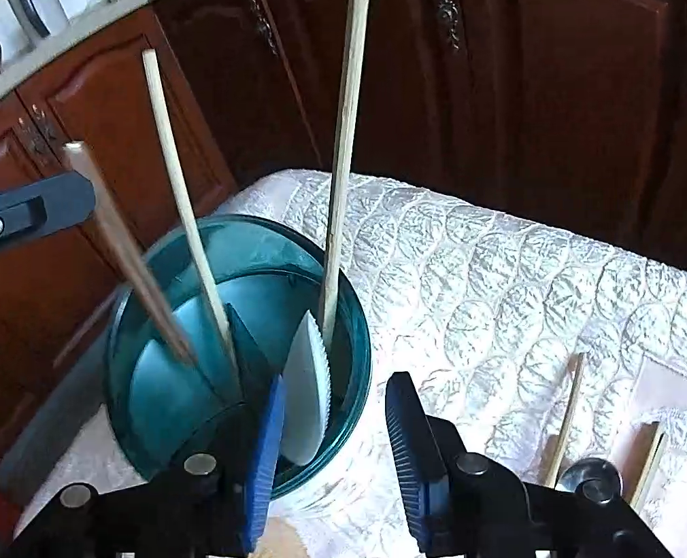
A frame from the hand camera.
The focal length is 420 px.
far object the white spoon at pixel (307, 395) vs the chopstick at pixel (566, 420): The chopstick.
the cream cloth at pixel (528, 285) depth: 247 millimetres.
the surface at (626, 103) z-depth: 501 millimetres.
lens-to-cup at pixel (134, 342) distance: 181 millimetres.
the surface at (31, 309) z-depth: 860 millimetres.
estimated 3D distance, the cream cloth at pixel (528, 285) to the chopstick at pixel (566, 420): 87 millimetres.
